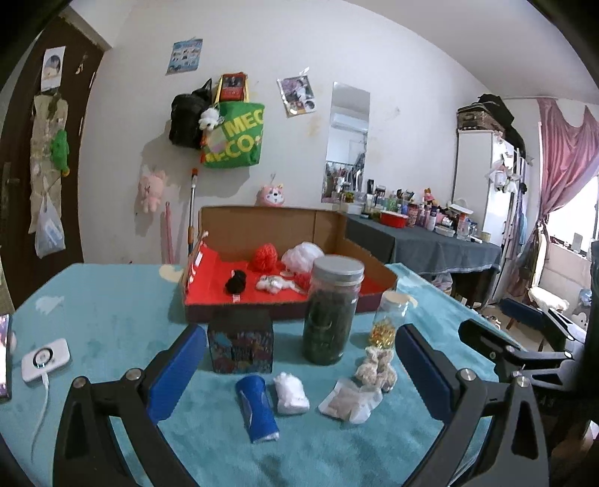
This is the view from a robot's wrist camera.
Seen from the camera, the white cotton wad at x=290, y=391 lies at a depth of 0.198 m.
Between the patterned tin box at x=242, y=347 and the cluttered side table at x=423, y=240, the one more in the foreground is the patterned tin box.
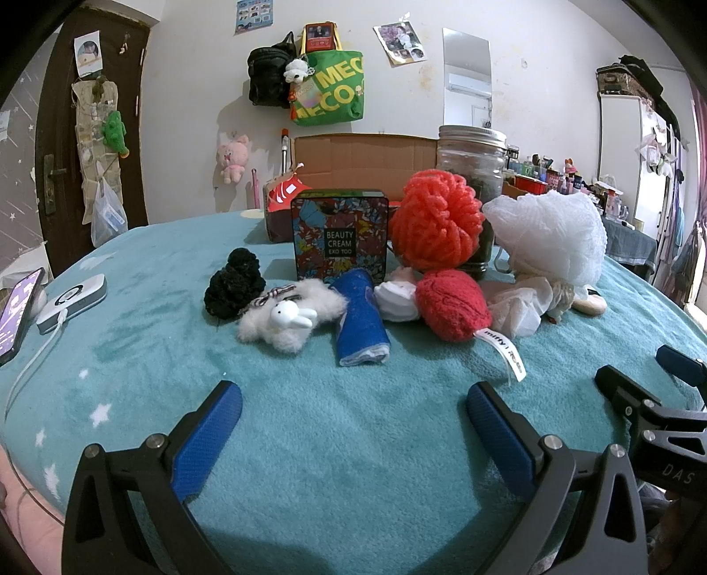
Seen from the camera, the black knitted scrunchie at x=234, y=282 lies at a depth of 0.148 m.
